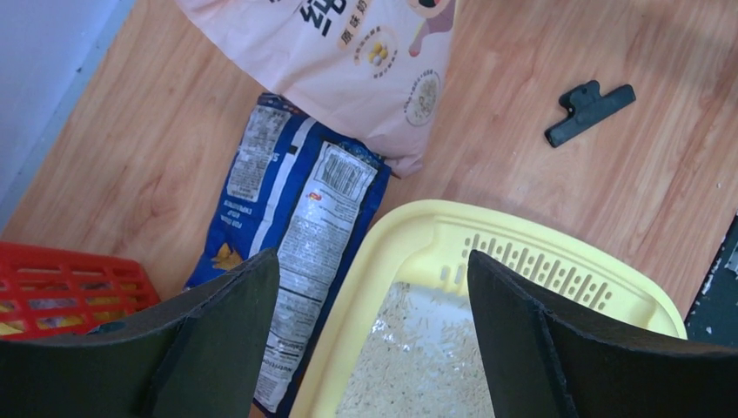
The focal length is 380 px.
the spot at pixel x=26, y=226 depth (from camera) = 433 mm
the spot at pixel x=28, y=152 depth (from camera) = 454 mm
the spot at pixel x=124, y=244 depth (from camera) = 423 mm
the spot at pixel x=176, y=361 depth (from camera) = 72 mm
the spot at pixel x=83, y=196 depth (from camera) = 431 mm
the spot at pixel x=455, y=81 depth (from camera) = 413 mm
